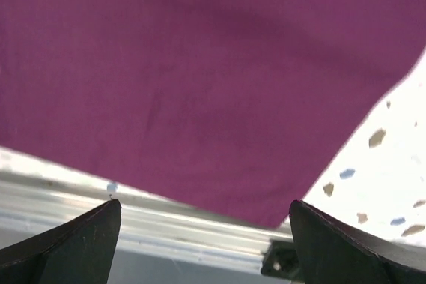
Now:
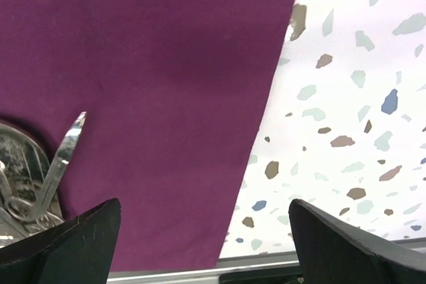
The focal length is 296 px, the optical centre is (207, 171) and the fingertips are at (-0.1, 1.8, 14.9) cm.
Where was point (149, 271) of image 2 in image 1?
[211, 217]
